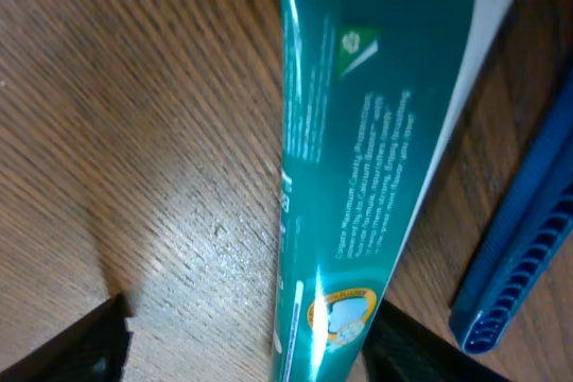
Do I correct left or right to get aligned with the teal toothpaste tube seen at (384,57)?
right
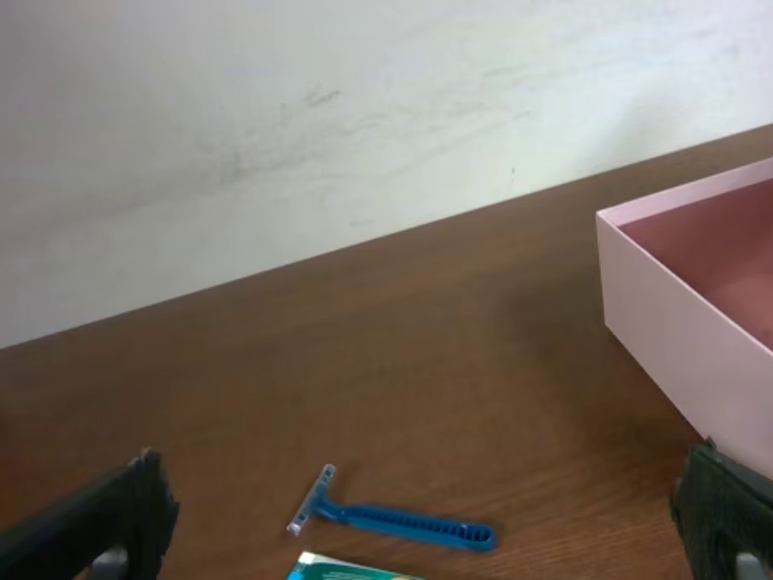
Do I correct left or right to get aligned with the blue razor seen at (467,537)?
right
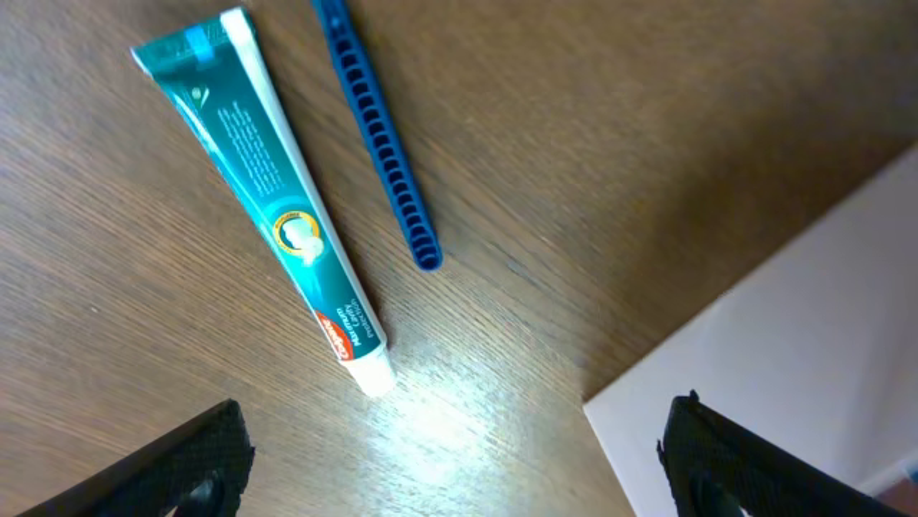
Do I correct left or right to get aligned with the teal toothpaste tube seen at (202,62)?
left
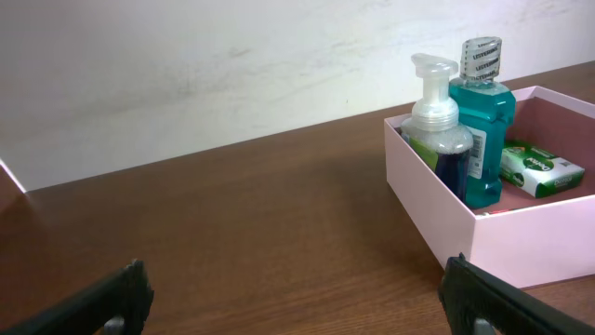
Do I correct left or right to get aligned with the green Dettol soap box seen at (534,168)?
right
